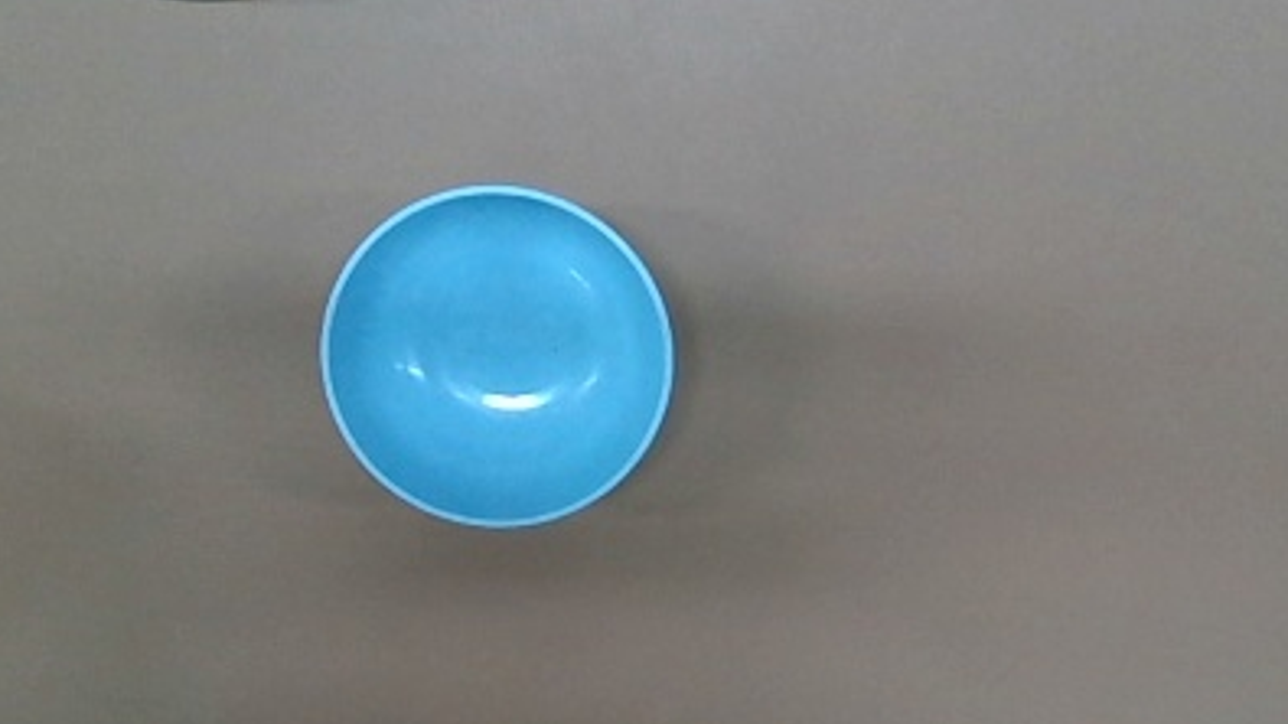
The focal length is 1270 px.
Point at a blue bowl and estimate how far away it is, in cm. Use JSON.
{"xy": [497, 344], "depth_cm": 52.9}
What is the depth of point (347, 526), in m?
0.555
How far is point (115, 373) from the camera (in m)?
0.532
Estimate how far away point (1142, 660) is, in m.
0.592
